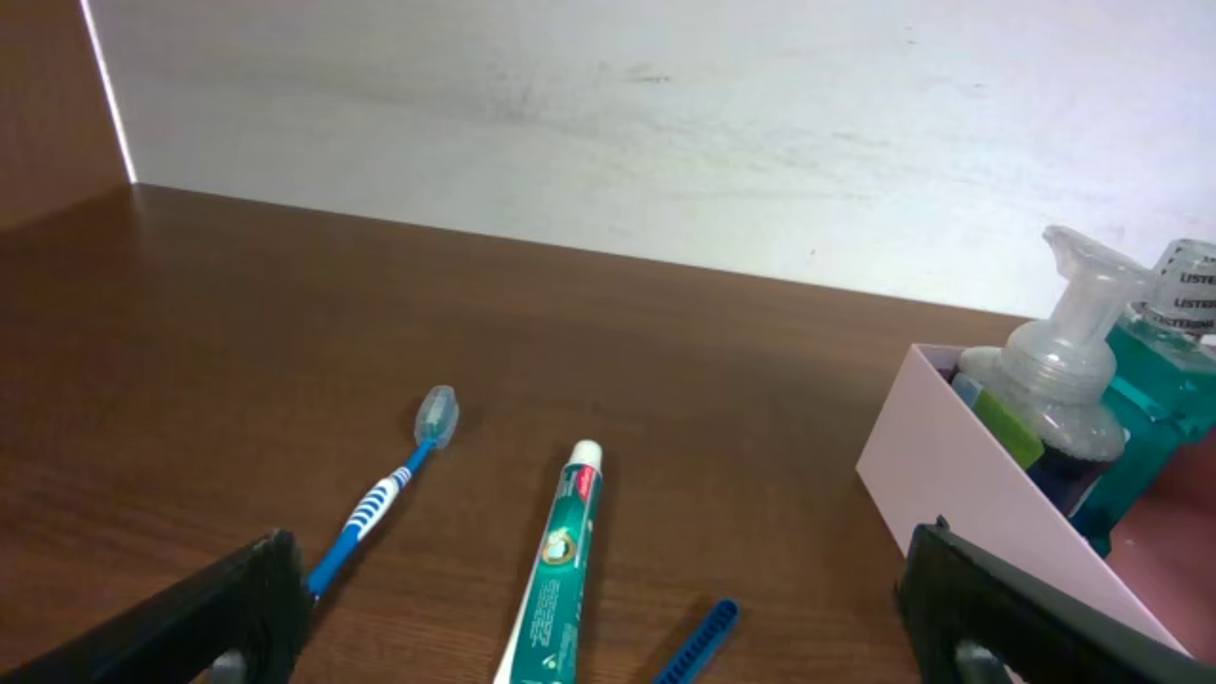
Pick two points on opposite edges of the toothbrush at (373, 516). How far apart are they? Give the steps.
Real span ≈ 12.9 cm
Endpoints: (322, 596), (453, 394)
Span in the image = √((453 − 322)² + (596 − 394)²) = 241 px
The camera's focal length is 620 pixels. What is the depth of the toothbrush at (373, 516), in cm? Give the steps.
Distance from the camera = focal length × real span ÷ span in the image = 620 × 12.9 ÷ 241 = 33.2 cm
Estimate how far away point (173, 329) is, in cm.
42.3
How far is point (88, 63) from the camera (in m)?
0.57
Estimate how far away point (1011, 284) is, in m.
0.60
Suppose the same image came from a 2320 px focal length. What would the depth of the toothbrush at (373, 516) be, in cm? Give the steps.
Distance from the camera = focal length × real span ÷ span in the image = 2320 × 12.9 ÷ 241 = 124.2 cm
